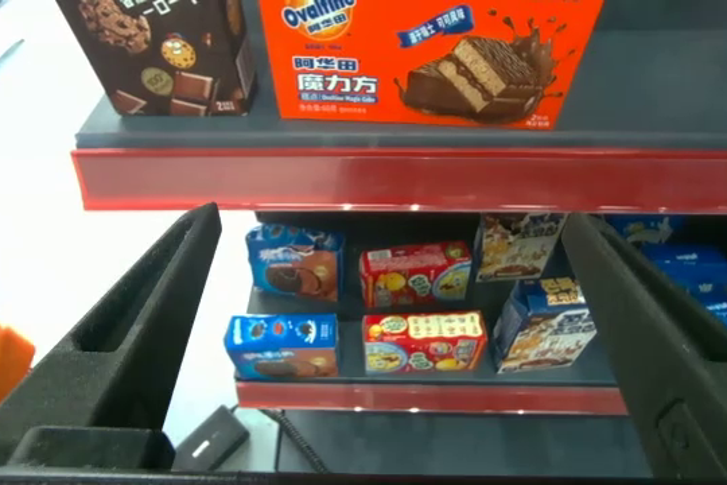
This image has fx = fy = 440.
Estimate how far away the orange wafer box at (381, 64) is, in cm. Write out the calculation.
Real size ≈ 18.0 cm
Edges: (271, 64), (578, 64)
Size in pixels = 578 - 271 = 307 px
Distance = focal length × real size / size in pixels = 440 × 18.0 / 307 = 25.8 cm
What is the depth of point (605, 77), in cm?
32.0
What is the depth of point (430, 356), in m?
0.594
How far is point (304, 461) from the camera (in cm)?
95.9
